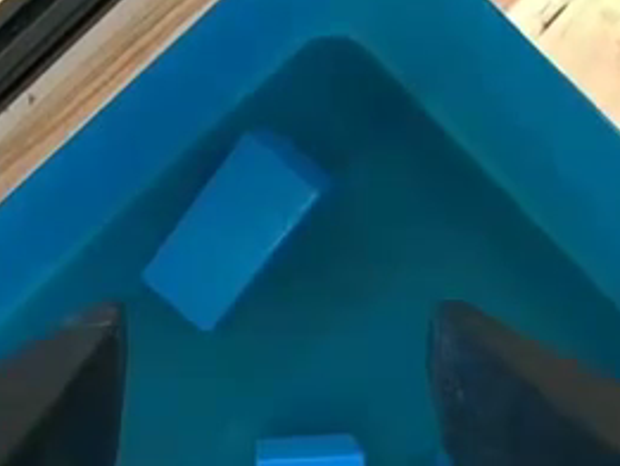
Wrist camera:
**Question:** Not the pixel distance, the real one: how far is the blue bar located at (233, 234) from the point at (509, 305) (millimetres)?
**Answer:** 94 mm

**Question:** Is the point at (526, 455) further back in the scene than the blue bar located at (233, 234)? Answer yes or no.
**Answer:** no

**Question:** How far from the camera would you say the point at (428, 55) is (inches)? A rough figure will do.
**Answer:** 10 in

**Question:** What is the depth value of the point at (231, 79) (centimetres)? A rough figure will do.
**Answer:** 25 cm

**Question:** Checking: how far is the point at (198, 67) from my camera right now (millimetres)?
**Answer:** 221 mm

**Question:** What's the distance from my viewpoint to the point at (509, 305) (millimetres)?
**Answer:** 261 mm

